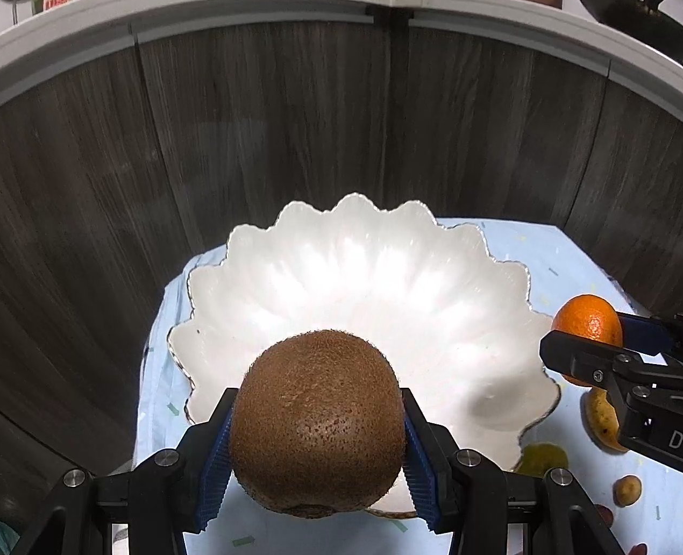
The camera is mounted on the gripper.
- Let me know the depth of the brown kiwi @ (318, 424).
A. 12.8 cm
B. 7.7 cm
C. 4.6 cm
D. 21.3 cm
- B
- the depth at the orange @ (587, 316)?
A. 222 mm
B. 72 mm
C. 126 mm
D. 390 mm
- C
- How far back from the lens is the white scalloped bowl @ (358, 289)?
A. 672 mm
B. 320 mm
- B
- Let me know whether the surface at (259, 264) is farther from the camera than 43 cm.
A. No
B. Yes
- A
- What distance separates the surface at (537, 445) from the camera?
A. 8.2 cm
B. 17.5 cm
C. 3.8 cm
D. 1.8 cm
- B
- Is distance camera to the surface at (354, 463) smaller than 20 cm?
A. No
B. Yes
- B
